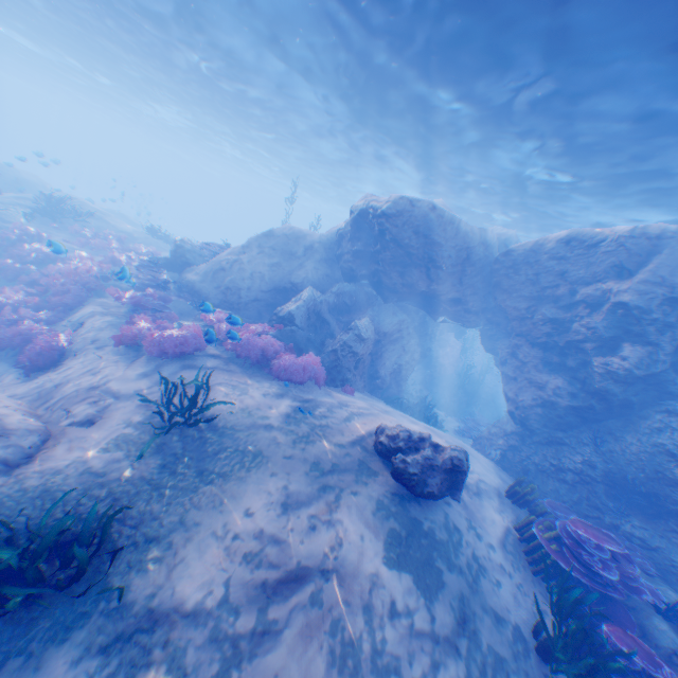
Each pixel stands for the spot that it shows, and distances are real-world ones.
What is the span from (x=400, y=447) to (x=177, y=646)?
4.49 m

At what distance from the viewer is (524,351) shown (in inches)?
484

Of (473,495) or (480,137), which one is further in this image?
(480,137)

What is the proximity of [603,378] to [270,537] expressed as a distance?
384 inches

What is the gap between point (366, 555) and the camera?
17.1 ft

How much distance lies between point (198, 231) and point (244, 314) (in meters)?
69.5

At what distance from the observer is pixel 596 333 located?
32.6 feet

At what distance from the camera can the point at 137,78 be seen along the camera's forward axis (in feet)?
87.7

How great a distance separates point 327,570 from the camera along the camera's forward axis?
4879 mm

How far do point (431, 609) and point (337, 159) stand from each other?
28.1 m

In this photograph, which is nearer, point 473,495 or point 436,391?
point 473,495

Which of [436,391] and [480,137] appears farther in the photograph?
[436,391]

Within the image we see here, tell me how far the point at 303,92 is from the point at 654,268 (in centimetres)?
1694

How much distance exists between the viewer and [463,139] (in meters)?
15.5

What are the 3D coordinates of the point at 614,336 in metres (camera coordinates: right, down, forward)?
(7.96, -0.08, 9.78)

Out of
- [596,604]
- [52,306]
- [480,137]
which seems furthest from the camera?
[480,137]

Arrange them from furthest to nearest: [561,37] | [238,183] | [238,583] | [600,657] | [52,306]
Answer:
[238,183]
[52,306]
[561,37]
[600,657]
[238,583]

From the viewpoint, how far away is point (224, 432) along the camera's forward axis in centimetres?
669

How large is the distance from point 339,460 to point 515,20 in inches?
449

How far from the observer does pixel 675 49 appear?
7.61m

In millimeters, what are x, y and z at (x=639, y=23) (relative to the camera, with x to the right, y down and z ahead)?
(6541, -6864, 7383)

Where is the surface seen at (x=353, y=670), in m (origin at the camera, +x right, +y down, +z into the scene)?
(0.18, 4.06, 4.16)

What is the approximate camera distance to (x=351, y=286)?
13.9 meters
